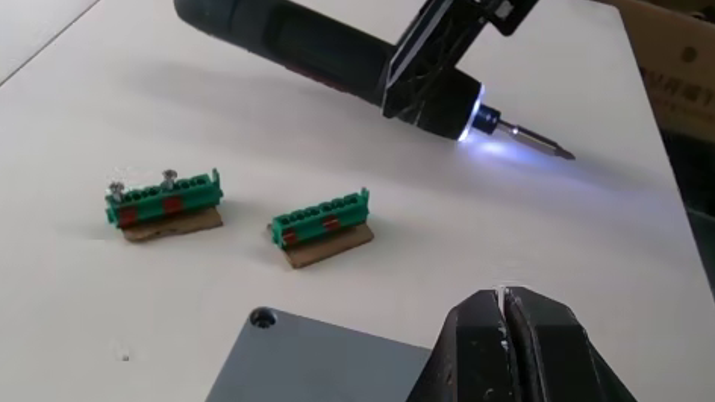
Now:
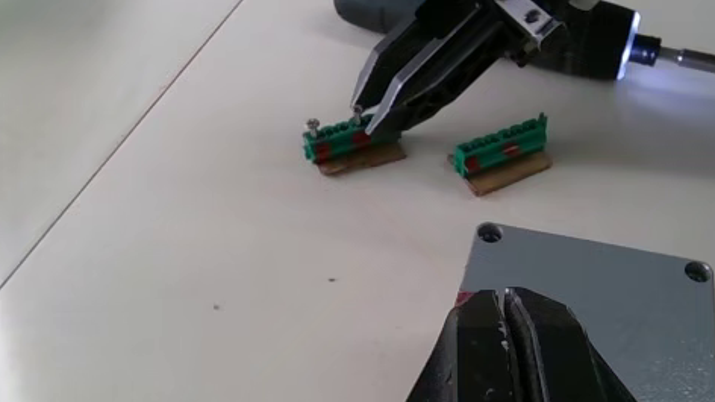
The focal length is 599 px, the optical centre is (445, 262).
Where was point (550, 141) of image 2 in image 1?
[372, 215]
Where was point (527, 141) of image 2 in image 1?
[348, 215]
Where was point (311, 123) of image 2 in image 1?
[114, 187]
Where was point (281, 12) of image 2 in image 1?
[99, 60]
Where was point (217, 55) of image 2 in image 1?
[16, 100]
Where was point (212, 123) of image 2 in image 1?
[1, 177]
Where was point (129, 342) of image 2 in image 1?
out of view
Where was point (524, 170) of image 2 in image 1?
[344, 243]
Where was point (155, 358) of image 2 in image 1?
out of view
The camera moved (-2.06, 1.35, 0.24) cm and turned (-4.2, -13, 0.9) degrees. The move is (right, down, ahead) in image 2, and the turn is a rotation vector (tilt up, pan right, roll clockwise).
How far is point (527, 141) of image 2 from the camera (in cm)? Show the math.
Same point in image 1: (348, 215)
Lens distortion: small
With the camera's turn undone = (348, 215) rotated by (4.2, 13, -0.9) degrees = (484, 172)
Shift in x = 484 - 527 = -43 px
Pixels from centre = 484 - 445 = 39 px
Depth = (focal length * move right - pixels from centre * move ahead) / shift = (599 * (-2.06) - 39 * 0.24) / (-43) = (-1233.94 - 9.36) / (-43) = -1243.3 / (-43) = 28.9 cm
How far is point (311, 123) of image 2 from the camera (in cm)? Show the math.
Same point in image 1: (114, 187)
Lens distortion: small
With the camera's turn undone = (114, 187) rotated by (4.2, 13, -0.9) degrees = (270, 154)
Shift in x = 270 - 311 = -41 px
Pixels from centre = 270 - 445 = -175 px
Depth = (focal length * move right - pixels from centre * move ahead) / shift = (599 * (-2.06) - (-175) * 0.24) / (-41) = (-1233.94 - (-42)) / (-41) = -1191.94 / (-41) = 29.1 cm
